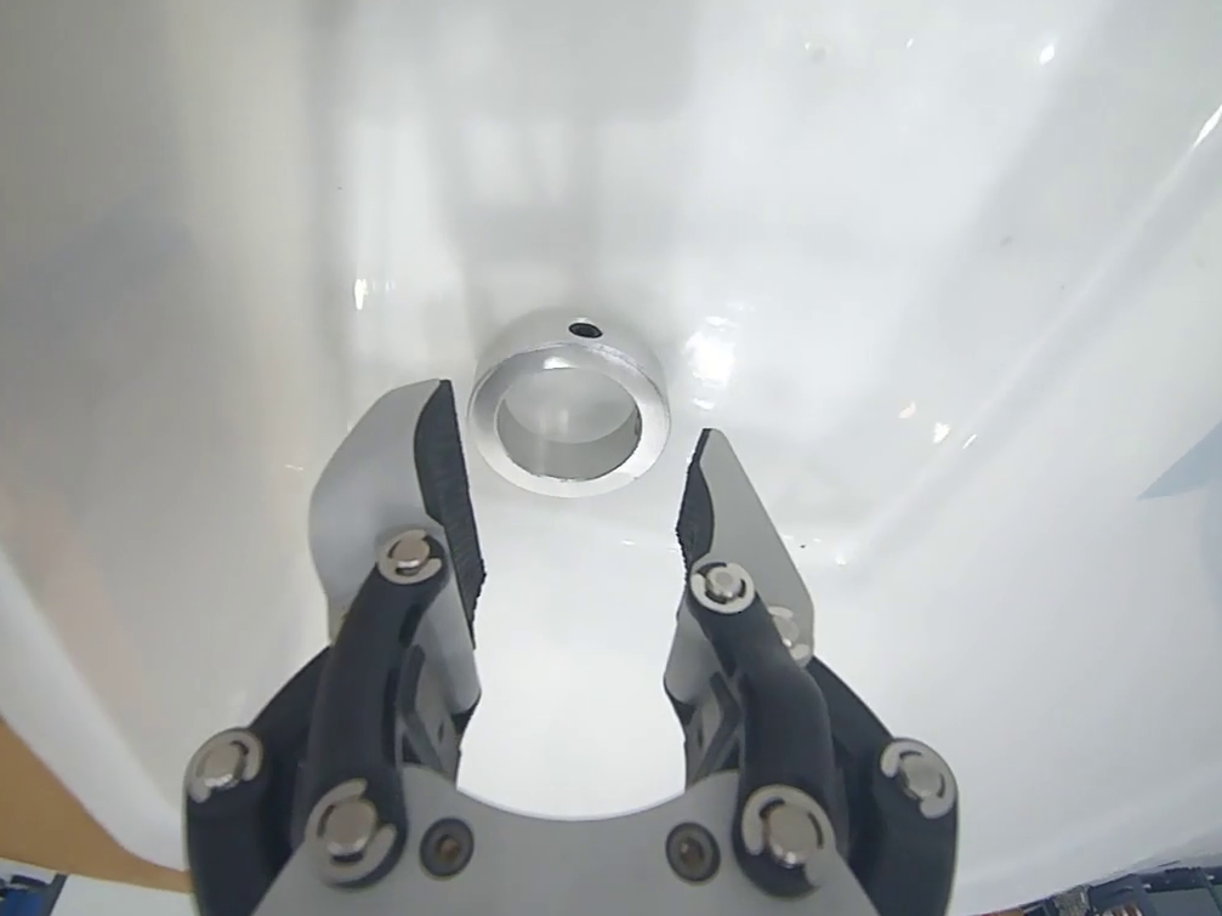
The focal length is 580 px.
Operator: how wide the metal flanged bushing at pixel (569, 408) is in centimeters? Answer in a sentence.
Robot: The metal flanged bushing at pixel (569, 408) has a width of 5.0 cm.
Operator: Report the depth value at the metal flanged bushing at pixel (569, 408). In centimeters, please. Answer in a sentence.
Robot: From the viewpoint of this photo, the metal flanged bushing at pixel (569, 408) is 15.6 cm away.
